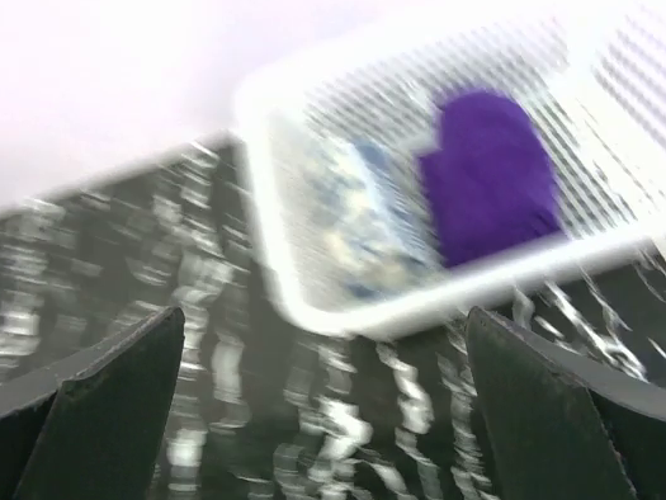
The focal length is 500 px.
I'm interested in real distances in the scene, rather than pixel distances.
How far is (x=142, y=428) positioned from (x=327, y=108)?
395 mm

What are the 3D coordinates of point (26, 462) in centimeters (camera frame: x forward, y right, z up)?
(7.2, -4.6, -3.2)

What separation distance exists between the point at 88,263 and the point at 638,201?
524mm

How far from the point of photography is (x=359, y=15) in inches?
19.10

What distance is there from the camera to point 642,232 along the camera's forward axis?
27.4cm

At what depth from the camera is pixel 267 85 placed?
432 millimetres

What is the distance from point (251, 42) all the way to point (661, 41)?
0.352 metres

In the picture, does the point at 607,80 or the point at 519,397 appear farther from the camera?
the point at 607,80

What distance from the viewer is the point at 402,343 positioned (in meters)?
0.382

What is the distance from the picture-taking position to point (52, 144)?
0.555m

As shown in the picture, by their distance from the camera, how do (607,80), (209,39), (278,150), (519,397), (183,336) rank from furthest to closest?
(209,39) > (607,80) > (278,150) > (183,336) > (519,397)

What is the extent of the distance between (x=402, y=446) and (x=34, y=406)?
0.300 m

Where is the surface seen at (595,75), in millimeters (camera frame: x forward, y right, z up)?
(464, 245, 163)

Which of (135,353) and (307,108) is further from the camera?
(307,108)

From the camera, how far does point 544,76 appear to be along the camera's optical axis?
482 mm

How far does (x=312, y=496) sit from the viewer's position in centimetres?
33.6

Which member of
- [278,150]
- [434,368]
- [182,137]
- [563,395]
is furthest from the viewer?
[182,137]

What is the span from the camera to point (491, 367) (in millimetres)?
128

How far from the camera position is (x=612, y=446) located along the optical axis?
7.4 centimetres

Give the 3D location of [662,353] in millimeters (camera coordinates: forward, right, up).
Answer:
(330, 221, -69)

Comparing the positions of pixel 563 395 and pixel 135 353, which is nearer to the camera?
pixel 563 395

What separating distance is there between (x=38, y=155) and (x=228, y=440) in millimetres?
410

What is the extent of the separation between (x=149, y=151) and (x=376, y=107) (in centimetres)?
27.9
